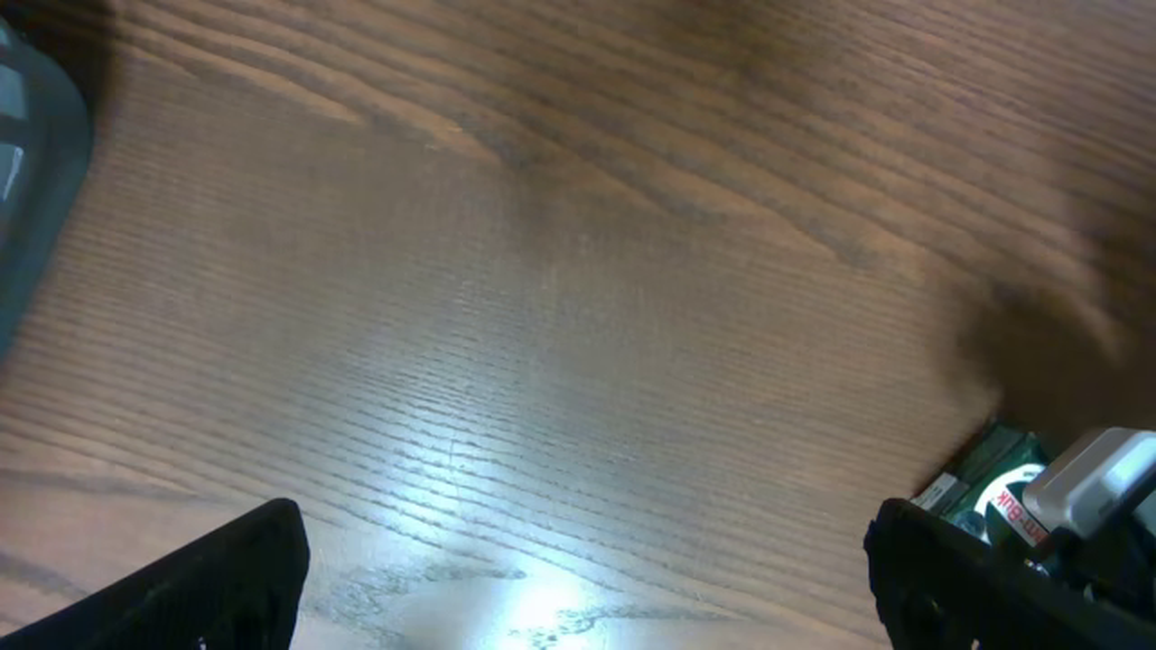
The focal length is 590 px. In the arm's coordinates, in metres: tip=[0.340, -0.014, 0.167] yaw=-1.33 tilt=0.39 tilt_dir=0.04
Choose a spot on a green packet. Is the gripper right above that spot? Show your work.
Green packet: pixel (972, 495)
Where the gripper would land: (547, 373)
Gap right in the picture ≈ 0.191 m
Gap up in the picture ≈ -0.052 m
Picture right, in the arm's axes = (cos(yaw), sin(yaw)) = (cos(-1.33), sin(-1.33)) = (0.238, -0.971)
Picture up, in the arm's axes = (-sin(yaw), cos(yaw)) = (0.971, 0.238)
Move = gap right × picture right + gap up × picture up = 0.191 × (0.238, -0.971) + (-0.052) × (0.971, 0.238) = (-0.005, -0.198) m
Goal = tip + move = (0.340, -0.014) + (-0.005, -0.198) = (0.335, -0.212) m
Length of the move = √((-0.005)² + (-0.198)²) = 0.198 m
Lined up (within 0.02 m)? 0.198 ≥ 0.02, so no
